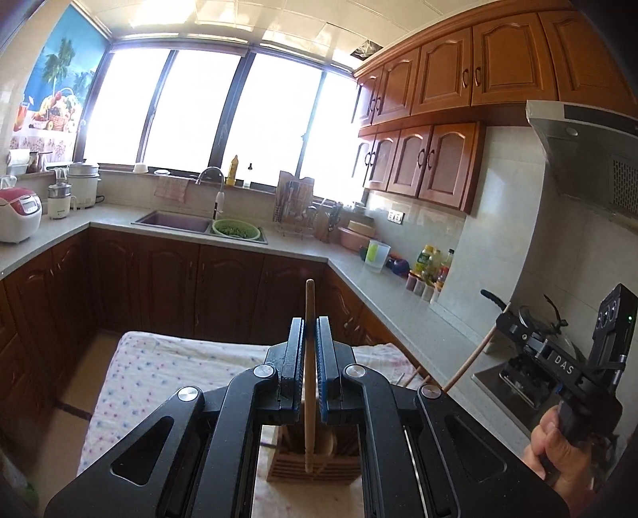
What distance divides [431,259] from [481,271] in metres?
0.469

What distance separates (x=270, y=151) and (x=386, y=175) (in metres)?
0.949

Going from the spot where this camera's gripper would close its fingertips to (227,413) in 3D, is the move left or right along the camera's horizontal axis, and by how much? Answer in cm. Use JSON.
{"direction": "left", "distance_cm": 2.3}

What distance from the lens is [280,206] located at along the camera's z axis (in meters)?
1.615

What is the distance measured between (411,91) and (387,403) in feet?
4.815

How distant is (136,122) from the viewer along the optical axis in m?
1.395

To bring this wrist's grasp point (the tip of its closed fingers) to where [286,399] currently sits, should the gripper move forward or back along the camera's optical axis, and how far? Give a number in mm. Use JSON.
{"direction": "back", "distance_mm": 58}

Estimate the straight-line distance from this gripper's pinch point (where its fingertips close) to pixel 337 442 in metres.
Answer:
0.259

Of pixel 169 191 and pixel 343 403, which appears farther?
pixel 169 191

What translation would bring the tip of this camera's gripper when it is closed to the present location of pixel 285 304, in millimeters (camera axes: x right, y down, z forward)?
(-129, 221, 1317)

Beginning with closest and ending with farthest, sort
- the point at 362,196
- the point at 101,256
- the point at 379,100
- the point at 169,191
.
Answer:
1. the point at 101,256
2. the point at 379,100
3. the point at 169,191
4. the point at 362,196

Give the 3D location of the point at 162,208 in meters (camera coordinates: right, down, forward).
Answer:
(-1.047, -0.386, 1.531)

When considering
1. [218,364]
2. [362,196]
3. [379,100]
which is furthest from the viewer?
[362,196]

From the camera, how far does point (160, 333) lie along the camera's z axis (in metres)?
1.293

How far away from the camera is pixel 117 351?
0.412 meters

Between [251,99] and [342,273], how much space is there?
1.552 meters

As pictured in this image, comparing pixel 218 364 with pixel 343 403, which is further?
pixel 218 364

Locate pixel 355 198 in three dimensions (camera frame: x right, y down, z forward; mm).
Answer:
(423, -560, 2099)

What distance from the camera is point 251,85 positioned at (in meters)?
1.585

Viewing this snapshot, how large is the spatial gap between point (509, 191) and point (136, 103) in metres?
2.486

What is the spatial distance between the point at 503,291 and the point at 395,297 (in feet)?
1.598

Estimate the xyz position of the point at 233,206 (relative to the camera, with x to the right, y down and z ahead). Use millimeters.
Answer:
(-527, -395, 1673)

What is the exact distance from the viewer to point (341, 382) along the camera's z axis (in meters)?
0.079

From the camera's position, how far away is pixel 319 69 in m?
1.640

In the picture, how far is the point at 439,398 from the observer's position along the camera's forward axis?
2.47 inches

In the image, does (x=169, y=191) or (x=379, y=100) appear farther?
(x=169, y=191)

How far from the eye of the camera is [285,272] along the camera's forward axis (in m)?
1.378
